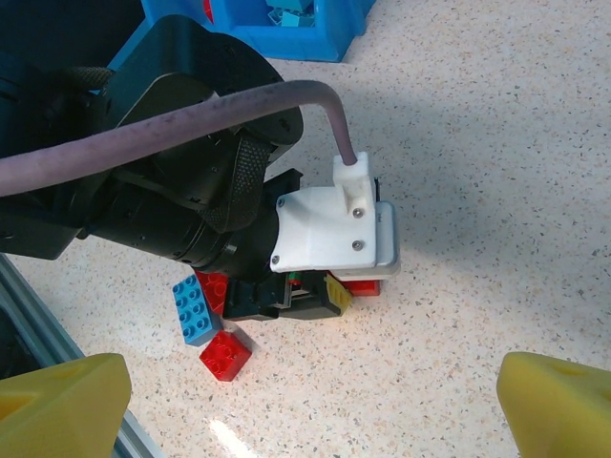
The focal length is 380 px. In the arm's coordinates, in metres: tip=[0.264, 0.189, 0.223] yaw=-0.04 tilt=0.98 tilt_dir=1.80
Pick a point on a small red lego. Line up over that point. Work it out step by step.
Small red lego: at (225, 355)
Going straight down, the gripper lands at: (419, 403)
Offset right in the image ≈ -0.154 m
Offset up in the image ≈ 0.039 m
Image right, in the arm's axes = (cos(yaw), sin(yaw)) = (cos(-0.04), sin(-0.04)) = (0.999, -0.040)
Image up, in the arm's axes = (-sin(yaw), cos(yaw)) = (0.040, 0.999)
Move = offset right × image right + offset up × image up = -0.154 × (0.999, -0.040) + 0.039 × (0.040, 0.999) = (-0.152, 0.045) m
New position = tip + move = (0.264, 0.189) + (-0.152, 0.045) = (0.112, 0.234) m
Length of the move = √((-0.152)² + 0.045²) = 0.159 m
Lined up before moving (within 0.02 m)? 0.159 ≥ 0.02, so no
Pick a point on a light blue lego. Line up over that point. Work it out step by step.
Light blue lego: at (200, 324)
Going straight down, the gripper lands at: (419, 403)
Offset right in the image ≈ -0.185 m
Offset up in the image ≈ 0.069 m
Image right, in the arm's axes = (cos(yaw), sin(yaw)) = (cos(-0.04), sin(-0.04)) = (0.999, -0.040)
Image up, in the arm's axes = (-sin(yaw), cos(yaw)) = (0.040, 0.999)
Move = offset right × image right + offset up × image up = -0.185 × (0.999, -0.040) + 0.069 × (0.040, 0.999) = (-0.182, 0.076) m
New position = tip + move = (0.264, 0.189) + (-0.182, 0.076) = (0.082, 0.265) m
Length of the move = √((-0.182)² + 0.076²) = 0.197 m
Lined up before moving (within 0.02 m)? 0.197 ≥ 0.02, so no
